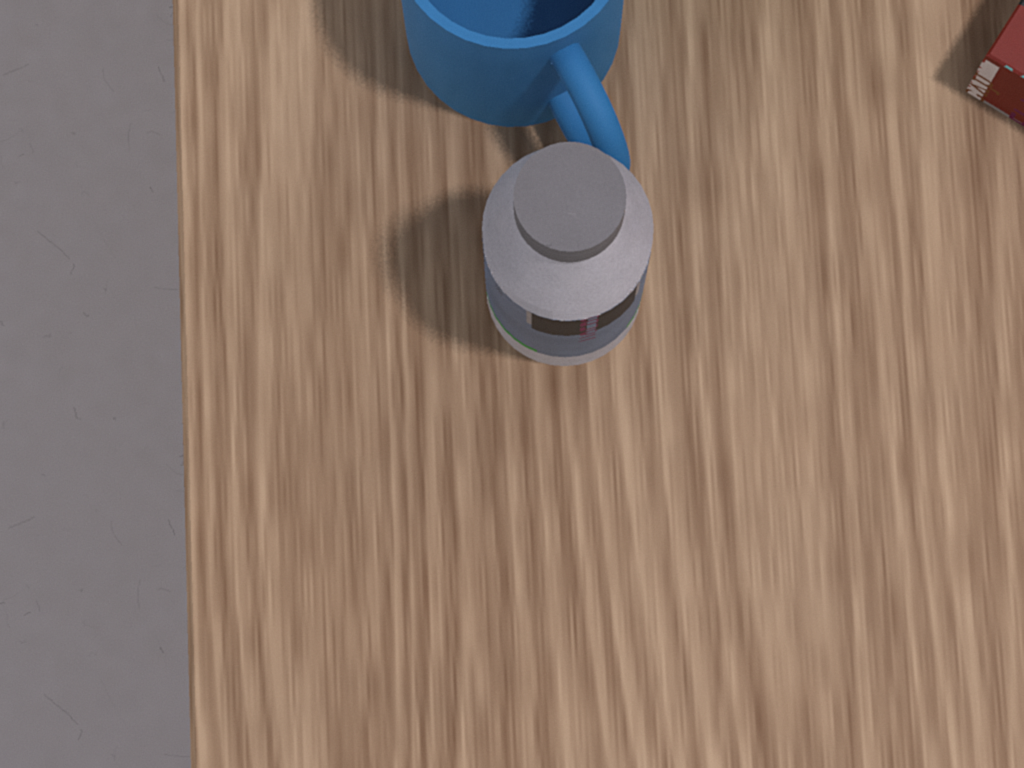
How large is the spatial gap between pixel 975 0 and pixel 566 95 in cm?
13.7

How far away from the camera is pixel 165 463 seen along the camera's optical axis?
5.182ft

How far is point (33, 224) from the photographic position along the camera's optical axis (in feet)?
5.268

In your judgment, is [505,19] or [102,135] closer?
[505,19]

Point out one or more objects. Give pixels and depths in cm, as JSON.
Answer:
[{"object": "bottle", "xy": [566, 253], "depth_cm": 70.5}]

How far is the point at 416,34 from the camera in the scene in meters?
0.789

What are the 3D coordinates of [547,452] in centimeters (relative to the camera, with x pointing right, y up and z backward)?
(1.1, -2.1, -81.2)

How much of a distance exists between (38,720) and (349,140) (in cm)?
80.6

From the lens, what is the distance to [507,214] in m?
0.726

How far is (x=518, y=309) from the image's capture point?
2.474ft

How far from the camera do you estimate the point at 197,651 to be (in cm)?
80.2

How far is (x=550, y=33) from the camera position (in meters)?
0.751

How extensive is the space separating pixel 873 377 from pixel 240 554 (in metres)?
0.201

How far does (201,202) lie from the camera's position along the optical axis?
0.826 m

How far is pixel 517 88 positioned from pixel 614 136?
0.138ft

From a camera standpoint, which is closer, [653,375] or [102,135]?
[653,375]

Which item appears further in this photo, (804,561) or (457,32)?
(804,561)

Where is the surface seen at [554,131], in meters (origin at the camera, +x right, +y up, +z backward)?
(0.013, 0.079, -0.830)
